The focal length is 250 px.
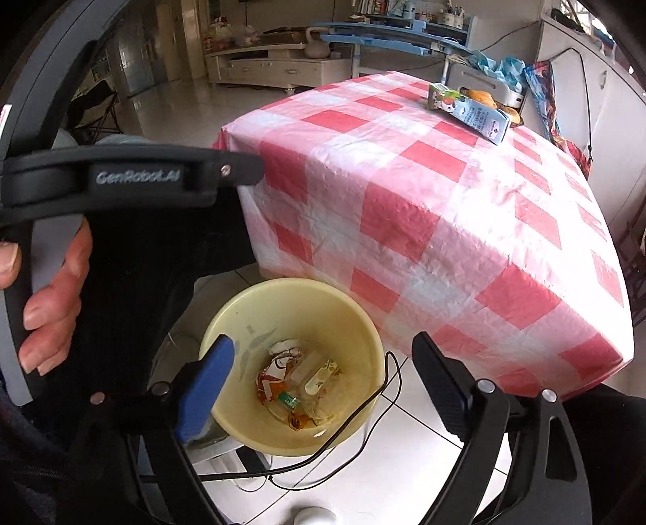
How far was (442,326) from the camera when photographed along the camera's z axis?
0.224m

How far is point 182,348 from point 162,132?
1697mm

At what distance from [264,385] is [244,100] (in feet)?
6.468

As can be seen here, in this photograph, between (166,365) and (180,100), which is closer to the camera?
(166,365)

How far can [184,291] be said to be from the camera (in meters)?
0.225

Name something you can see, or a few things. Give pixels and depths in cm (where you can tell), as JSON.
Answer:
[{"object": "trash", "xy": [299, 388], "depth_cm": 42.5}, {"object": "black cable", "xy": [365, 442]}]

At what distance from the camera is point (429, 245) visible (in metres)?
0.168

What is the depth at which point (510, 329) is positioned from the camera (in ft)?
0.534

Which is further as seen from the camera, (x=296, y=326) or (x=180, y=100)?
(x=180, y=100)

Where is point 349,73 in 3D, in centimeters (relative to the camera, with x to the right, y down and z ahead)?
(17.4, -134.9, 130.1)

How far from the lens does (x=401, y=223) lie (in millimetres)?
172

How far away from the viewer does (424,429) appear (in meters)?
0.411

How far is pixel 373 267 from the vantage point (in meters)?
0.235

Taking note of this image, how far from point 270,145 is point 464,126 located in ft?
0.903

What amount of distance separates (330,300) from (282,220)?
0.115 metres

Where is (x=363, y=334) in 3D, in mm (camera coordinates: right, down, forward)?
(50, 79, 300)

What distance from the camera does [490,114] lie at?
0.723 feet
